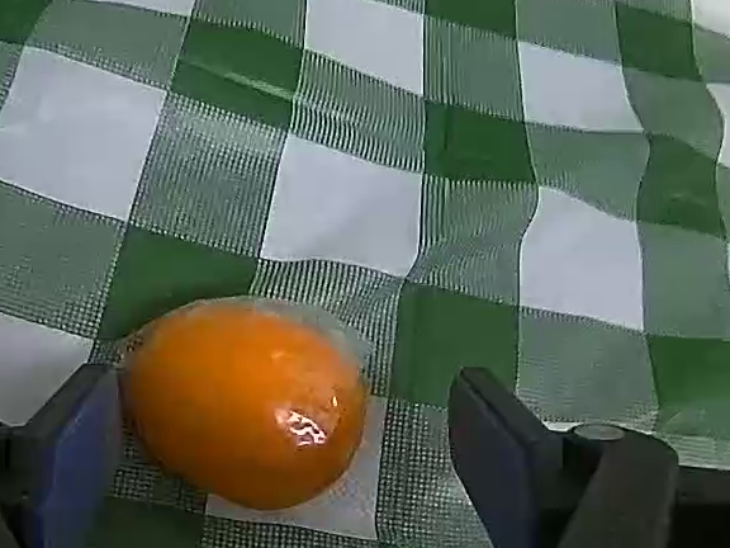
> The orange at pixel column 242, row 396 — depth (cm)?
Close to 14.8 cm.
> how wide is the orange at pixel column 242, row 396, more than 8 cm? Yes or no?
No.
